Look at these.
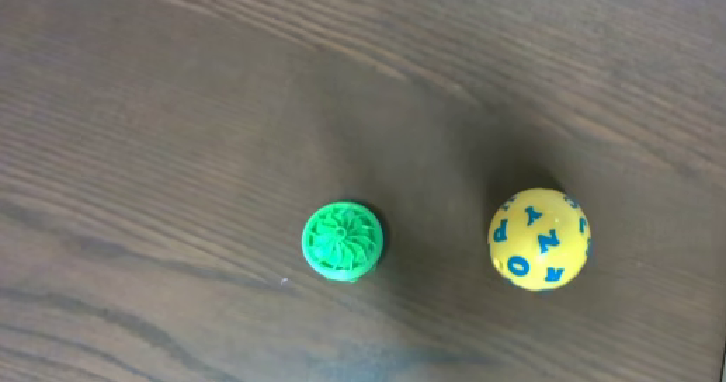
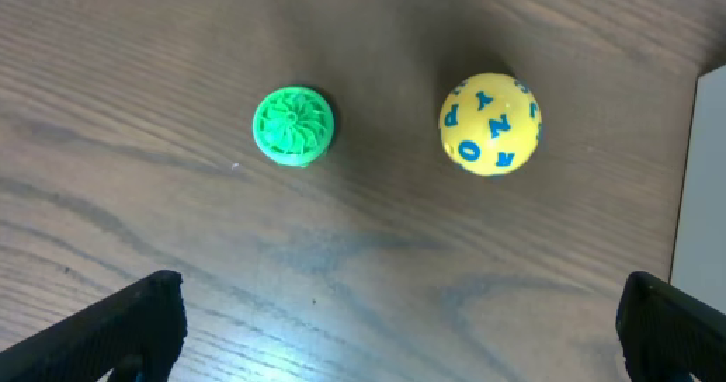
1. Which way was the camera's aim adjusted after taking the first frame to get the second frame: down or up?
Down.
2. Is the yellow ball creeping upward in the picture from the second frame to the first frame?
No.
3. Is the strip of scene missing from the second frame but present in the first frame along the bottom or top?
Top.
